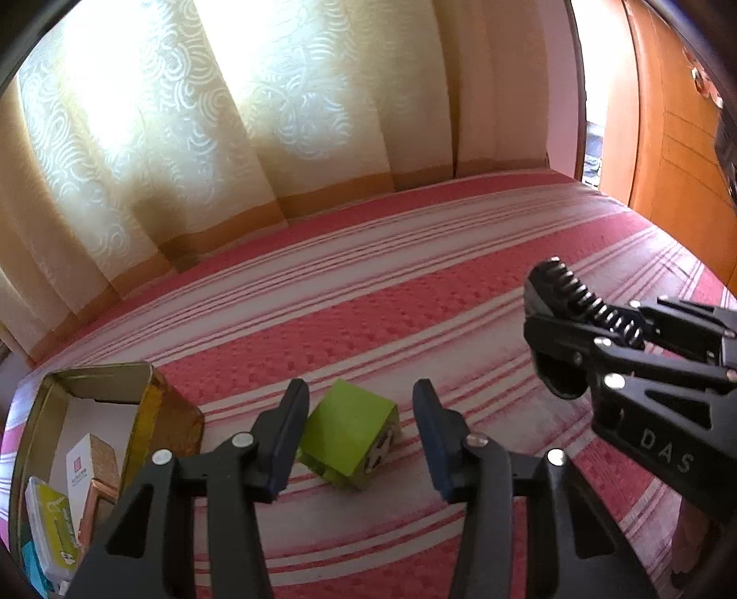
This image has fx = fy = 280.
Which one's further back, the spot at (489,407) or the lime-green box located at (350,433)? the spot at (489,407)
Could you check which is nearer to the camera, the gold tin located at (152,406) or the spot at (172,173)? the gold tin located at (152,406)
Tell me the distance between the camera and the spot at (364,372). In millimeters, please. A rough figure will do. 165 millimeters
Is it the spot at (361,538) or the spot at (217,485) that's closer to the camera? the spot at (217,485)
Which lies at a shorter distance from the camera: the spot at (513,298) or the spot at (448,448)? the spot at (448,448)
